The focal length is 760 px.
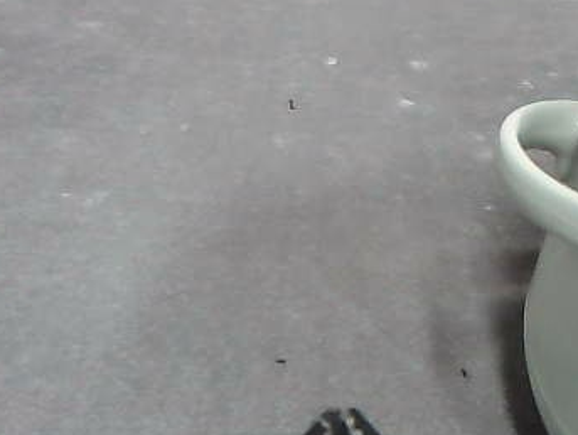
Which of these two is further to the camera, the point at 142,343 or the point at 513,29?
the point at 513,29

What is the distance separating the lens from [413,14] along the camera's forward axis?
66.5cm

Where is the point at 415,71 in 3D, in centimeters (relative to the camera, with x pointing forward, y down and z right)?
(55.7, -10.5, 9.1)

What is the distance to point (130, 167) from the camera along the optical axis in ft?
1.382

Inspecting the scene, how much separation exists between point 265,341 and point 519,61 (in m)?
0.373

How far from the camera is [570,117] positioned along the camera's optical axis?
8.45 inches

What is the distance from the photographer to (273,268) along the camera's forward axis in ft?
1.142

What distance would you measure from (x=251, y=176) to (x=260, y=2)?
0.298 m

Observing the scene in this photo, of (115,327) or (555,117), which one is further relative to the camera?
(115,327)

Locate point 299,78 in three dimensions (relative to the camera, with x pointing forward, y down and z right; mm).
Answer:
(538, -95, 7)

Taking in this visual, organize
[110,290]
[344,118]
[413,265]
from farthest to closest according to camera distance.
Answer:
[344,118] > [413,265] > [110,290]

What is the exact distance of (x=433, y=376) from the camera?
290 mm

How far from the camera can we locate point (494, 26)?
0.649 metres

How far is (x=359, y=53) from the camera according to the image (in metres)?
0.584

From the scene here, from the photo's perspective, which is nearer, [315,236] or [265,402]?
[265,402]

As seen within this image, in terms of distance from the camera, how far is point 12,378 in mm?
285

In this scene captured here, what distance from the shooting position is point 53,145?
439 mm

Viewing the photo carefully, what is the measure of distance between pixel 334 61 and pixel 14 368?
351mm

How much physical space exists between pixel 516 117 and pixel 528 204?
0.037m

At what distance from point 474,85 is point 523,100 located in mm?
37

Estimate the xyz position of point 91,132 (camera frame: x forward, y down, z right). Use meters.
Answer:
(0.455, -0.048, -0.113)

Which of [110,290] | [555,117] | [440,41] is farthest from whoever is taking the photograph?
[440,41]

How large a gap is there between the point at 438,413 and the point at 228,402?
78 millimetres
